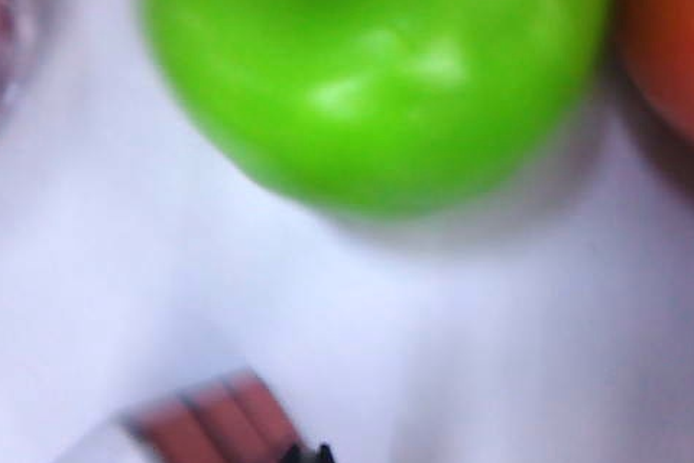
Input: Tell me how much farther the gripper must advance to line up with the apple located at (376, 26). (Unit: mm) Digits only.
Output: 30
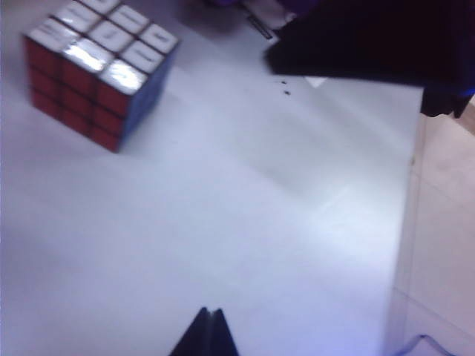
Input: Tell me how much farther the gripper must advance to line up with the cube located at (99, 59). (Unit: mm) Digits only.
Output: 107
